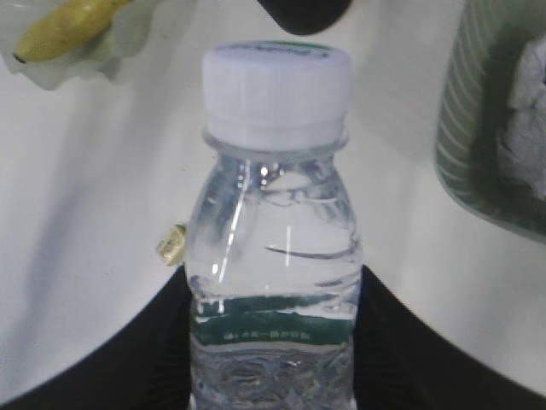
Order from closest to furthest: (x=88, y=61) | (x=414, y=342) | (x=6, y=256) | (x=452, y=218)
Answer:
1. (x=414, y=342)
2. (x=452, y=218)
3. (x=88, y=61)
4. (x=6, y=256)

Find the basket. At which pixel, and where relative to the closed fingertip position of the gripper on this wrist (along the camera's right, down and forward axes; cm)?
(486, 128), offset (14.3, -6.5, 16.2)

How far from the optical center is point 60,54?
456mm

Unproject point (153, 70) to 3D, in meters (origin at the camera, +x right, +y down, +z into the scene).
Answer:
(-0.122, -0.118, 0.423)

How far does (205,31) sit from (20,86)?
0.272m

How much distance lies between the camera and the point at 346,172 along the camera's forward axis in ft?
1.074

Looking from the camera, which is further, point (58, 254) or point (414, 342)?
point (58, 254)

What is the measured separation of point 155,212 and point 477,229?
10.95 inches

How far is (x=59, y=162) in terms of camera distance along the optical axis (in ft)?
1.543

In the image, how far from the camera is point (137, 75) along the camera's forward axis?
0.431 meters

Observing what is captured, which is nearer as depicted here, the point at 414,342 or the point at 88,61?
the point at 414,342

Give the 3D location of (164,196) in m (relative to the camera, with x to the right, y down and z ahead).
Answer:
(-0.106, 0.008, 0.401)

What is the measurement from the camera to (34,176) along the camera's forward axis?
48.7 cm

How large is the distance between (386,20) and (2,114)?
47.1cm

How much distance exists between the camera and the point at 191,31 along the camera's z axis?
40.6 cm

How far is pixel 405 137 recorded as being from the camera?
12.22 inches

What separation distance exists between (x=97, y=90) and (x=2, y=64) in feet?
0.586

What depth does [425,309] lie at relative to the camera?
0.293 metres

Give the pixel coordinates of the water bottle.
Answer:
[278, 257]
